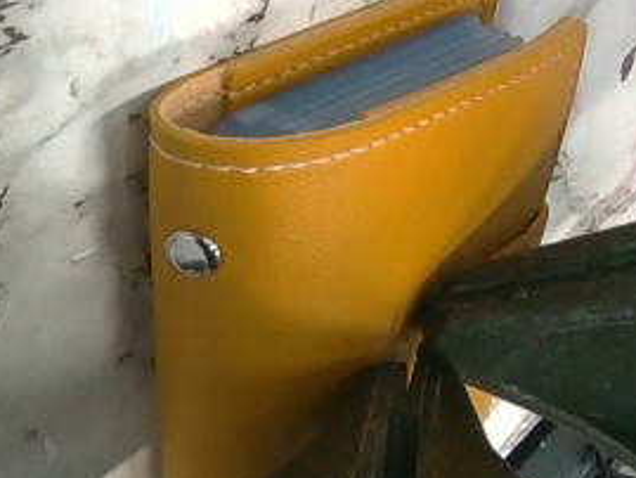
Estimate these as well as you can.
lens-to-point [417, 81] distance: 130 mm.
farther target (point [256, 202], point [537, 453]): Point [537, 453].
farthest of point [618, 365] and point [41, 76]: Point [618, 365].
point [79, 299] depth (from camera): 118 mm.
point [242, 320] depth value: 120 mm.
